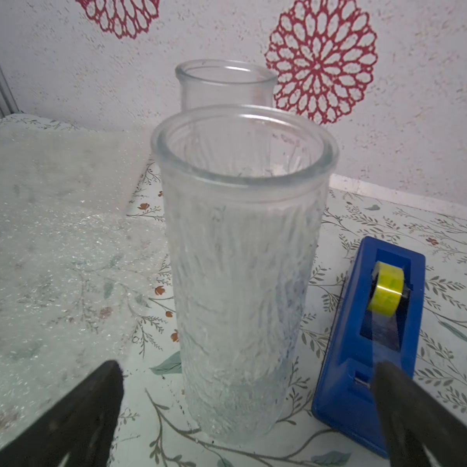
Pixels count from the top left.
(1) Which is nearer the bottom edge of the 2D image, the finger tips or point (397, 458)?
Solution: Point (397, 458)
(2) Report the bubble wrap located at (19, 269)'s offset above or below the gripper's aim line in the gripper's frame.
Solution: Down: 8.2 cm
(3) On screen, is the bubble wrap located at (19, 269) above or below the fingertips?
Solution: Above
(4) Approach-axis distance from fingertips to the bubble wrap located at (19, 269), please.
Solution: About 18.0 cm
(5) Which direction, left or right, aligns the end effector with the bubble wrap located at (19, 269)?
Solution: Left
